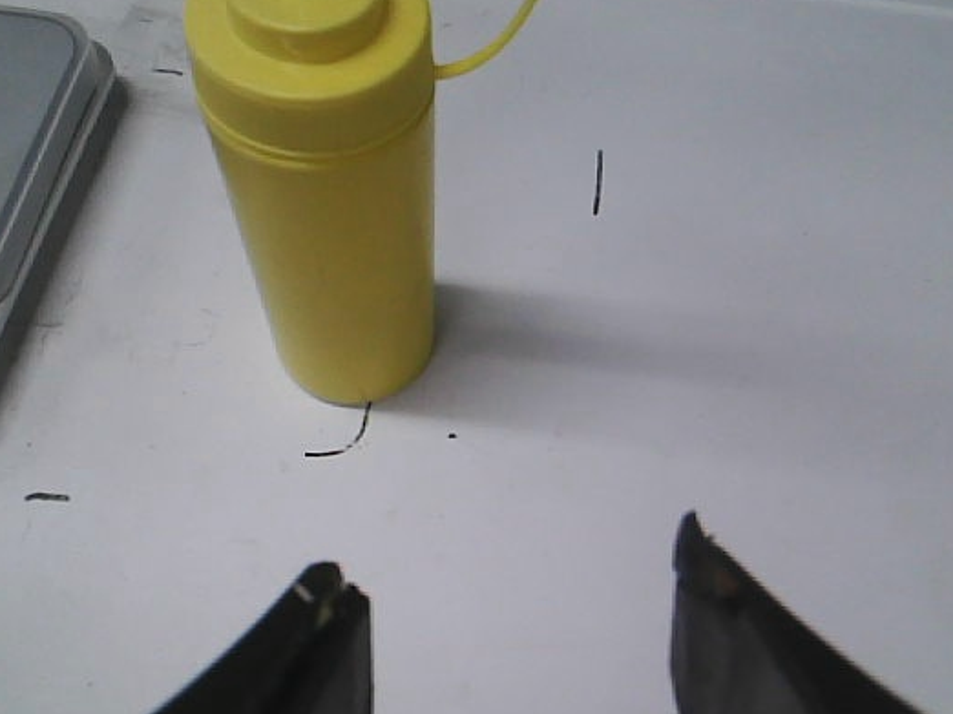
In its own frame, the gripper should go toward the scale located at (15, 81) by 20.2 centimetres to the left and 5.3 centimetres up.
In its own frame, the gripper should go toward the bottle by 4.7 centimetres to the left and 6.3 centimetres up.
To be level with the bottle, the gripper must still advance 12.7 centimetres.
